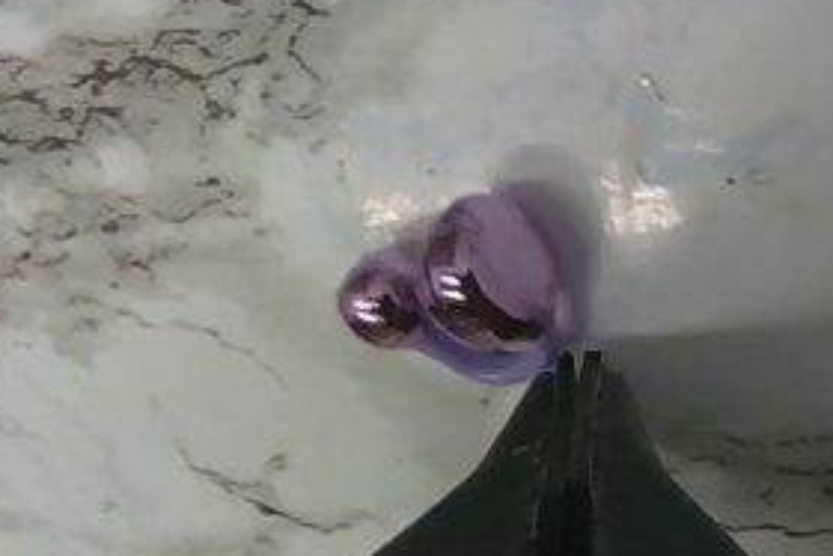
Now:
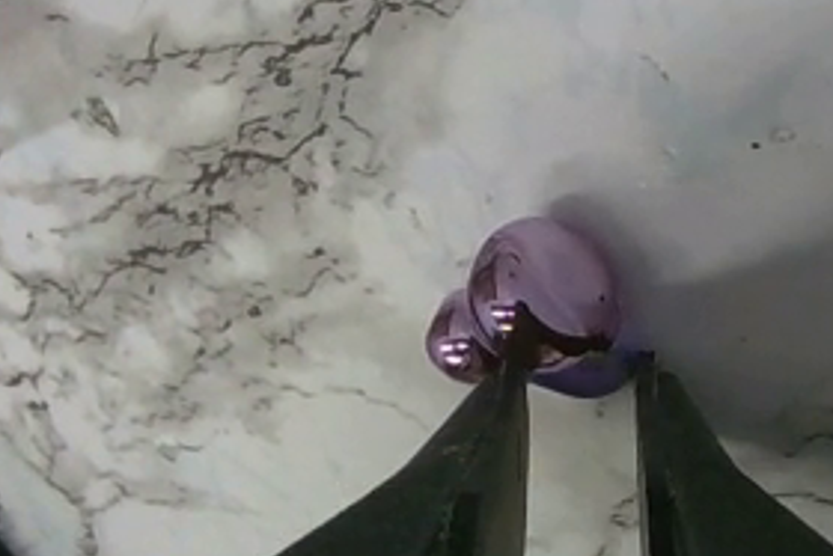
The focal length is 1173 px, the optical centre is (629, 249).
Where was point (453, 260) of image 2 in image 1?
[371, 221]
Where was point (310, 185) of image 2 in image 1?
[227, 112]
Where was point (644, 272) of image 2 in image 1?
[586, 273]
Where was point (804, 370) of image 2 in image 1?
[712, 395]
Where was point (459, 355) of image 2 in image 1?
[372, 314]
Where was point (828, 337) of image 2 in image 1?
[745, 369]
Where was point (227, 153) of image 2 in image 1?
[134, 56]
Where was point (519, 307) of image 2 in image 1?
[468, 279]
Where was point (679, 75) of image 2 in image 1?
[676, 99]
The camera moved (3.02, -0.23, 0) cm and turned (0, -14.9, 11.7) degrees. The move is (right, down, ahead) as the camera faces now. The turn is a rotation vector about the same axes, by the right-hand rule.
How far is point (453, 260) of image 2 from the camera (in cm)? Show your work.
Same point in image 1: (371, 221)
Lens distortion: small
Without the rotation = (371, 221) rotated by (0, 14.9, -11.7) degrees = (678, 243)
Disparity in x = 678 − 453 = 225 px
Pixels from centre = 678 − 629 = 49 px
Depth = (focal length × move right − pixels from centre × move ahead) ÷ disparity = (1173 × 3.02 − 49 × 0) ÷ 225 = (3542.46 − 0) ÷ 225 = 3542.46 ÷ 225 = 15.7 cm
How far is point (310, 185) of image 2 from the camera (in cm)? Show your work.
Same point in image 1: (227, 112)
Lens distortion: small
Without the rotation = (227, 112) rotated by (0, 14.9, -11.7) degrees = (527, 169)
Disparity in x = 527 − 310 = 217 px
Pixels from centre = 527 − 629 = -102 px
Depth = (focal length × move right − pixels from centre × move ahead) ÷ disparity = (1173 × 3.02 − (-102) × 0) ÷ 217 = (3542.46 − 0) ÷ 217 = 3542.46 ÷ 217 = 16.3 cm
